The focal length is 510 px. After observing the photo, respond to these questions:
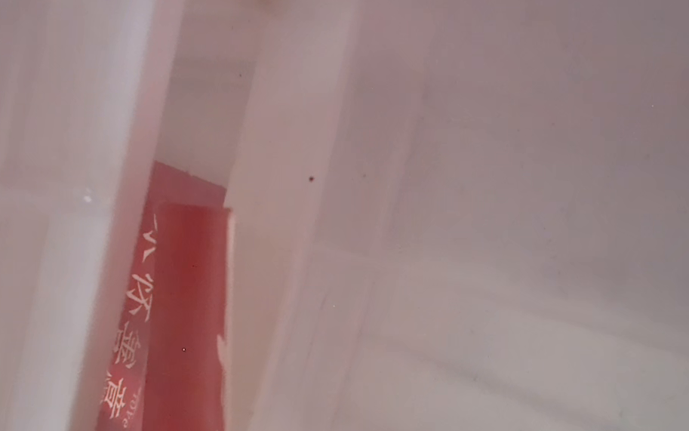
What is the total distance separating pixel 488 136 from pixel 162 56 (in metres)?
0.140

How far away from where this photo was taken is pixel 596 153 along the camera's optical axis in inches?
7.28

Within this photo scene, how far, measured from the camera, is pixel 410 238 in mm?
200

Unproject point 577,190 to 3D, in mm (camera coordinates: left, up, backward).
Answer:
(-71, 5, -185)

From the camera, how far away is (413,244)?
199mm

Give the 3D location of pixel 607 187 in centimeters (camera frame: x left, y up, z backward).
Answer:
(-7.8, 0.6, -18.2)

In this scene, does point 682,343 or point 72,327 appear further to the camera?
point 682,343

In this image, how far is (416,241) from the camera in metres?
0.199

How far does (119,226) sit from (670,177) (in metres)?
0.163

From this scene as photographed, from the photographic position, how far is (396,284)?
199 millimetres

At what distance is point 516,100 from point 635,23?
0.035 meters

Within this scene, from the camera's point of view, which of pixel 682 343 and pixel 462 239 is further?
pixel 462 239

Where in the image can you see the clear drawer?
(549, 400)

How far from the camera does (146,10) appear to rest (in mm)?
75

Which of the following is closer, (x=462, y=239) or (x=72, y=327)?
(x=72, y=327)

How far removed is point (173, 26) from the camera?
0.079 m

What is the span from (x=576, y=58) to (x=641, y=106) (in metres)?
0.024

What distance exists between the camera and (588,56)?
0.191 metres
